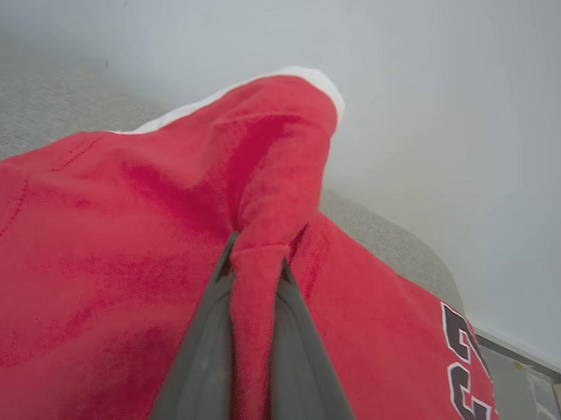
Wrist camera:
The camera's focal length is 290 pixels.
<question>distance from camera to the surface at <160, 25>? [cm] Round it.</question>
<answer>35</answer>
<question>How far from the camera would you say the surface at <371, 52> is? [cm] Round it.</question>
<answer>34</answer>
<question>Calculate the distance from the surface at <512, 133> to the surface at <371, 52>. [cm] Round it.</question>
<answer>22</answer>
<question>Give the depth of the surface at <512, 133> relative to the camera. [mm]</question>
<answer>393</answer>
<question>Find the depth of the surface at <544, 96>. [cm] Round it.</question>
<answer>35</answer>
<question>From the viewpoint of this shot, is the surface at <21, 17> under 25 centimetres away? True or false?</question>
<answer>false</answer>
